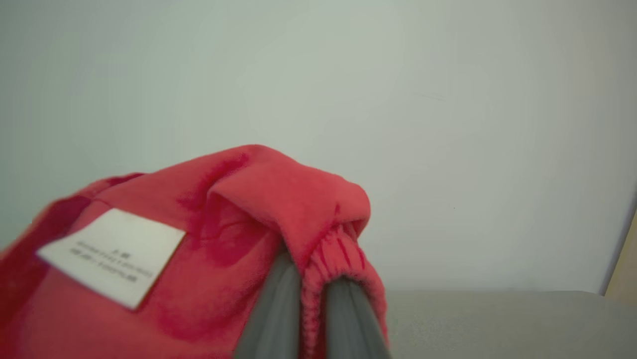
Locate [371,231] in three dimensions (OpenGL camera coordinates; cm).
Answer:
(15.3, -8.9, -68.3)

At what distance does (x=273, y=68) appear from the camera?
1.868 ft

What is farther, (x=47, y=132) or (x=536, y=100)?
(x=536, y=100)

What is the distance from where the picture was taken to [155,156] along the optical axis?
1.876 feet

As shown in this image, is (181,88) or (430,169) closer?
(181,88)

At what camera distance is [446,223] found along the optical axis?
704 millimetres

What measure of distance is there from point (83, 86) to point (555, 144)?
1.256m

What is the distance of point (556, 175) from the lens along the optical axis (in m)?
0.708

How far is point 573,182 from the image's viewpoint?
71.7 cm

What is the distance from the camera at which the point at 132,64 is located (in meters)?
0.529

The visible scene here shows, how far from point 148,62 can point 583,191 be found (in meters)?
1.281

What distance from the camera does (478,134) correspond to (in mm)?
657

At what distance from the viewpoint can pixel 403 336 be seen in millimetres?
398

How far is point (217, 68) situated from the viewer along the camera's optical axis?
1.817ft

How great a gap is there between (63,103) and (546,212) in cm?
134.0

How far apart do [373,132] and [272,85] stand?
10.94 inches

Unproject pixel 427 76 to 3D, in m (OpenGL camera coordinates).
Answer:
(0.283, 0.316, -0.611)

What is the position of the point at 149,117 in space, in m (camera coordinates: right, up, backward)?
(-0.391, 0.192, -0.555)

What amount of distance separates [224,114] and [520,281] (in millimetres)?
1023

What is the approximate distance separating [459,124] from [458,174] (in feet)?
0.451

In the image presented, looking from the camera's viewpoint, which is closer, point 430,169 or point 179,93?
point 179,93
